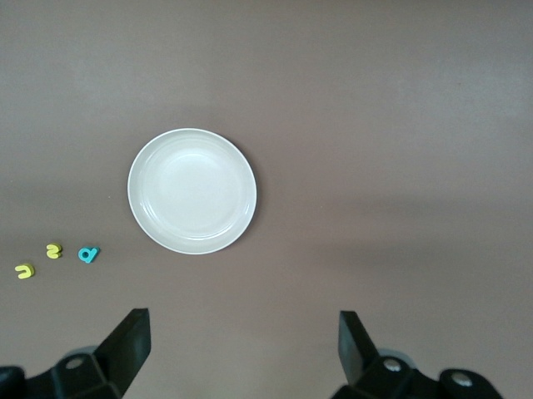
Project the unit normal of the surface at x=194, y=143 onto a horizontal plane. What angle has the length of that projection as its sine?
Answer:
Around 22°.
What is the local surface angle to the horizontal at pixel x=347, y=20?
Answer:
Around 0°.
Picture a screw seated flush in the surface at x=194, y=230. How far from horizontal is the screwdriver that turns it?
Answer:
Around 87°.
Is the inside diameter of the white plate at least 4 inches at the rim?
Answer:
Yes.
